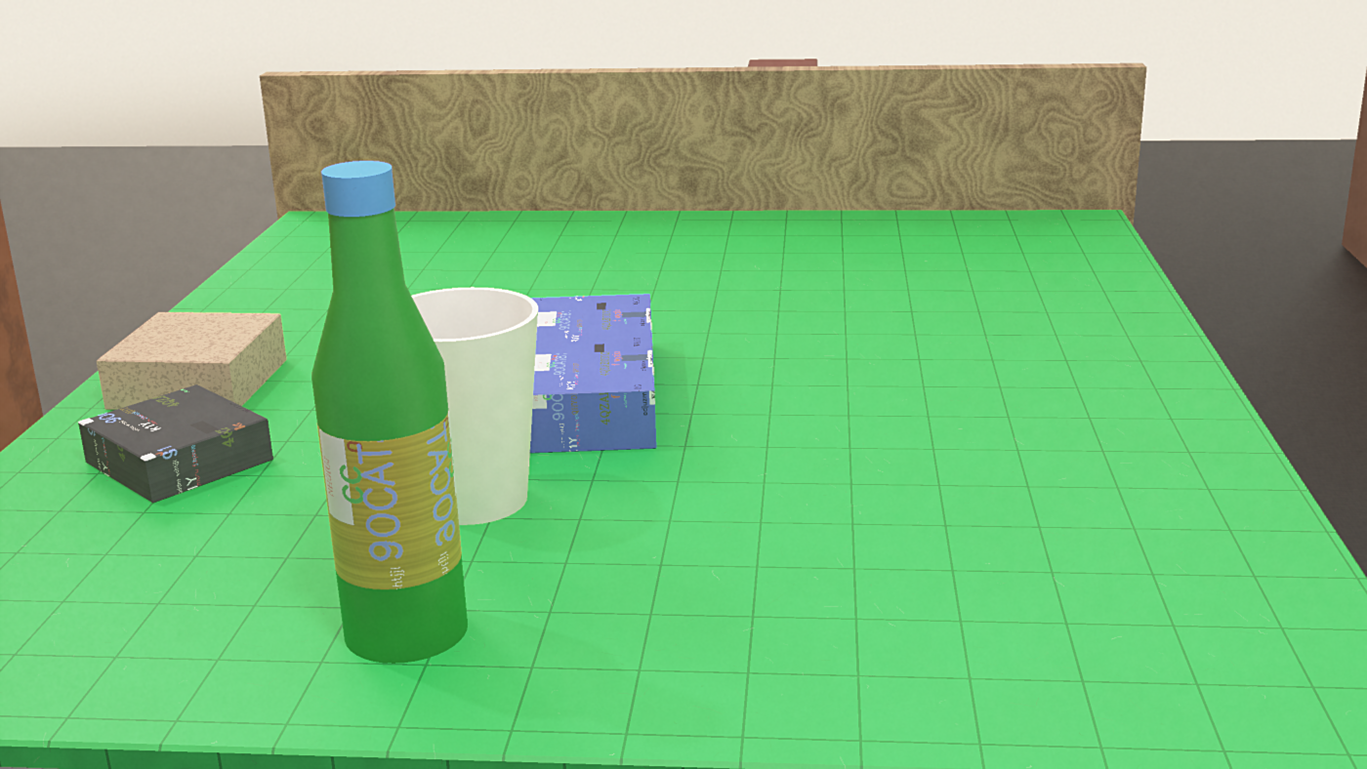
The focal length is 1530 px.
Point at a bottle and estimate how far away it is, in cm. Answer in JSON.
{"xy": [385, 436], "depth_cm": 68.0}
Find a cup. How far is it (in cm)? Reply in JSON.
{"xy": [486, 393], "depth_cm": 81.9}
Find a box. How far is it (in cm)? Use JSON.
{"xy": [594, 375], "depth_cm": 95.2}
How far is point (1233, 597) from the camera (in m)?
0.759
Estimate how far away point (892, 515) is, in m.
0.851
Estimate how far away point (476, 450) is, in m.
0.832
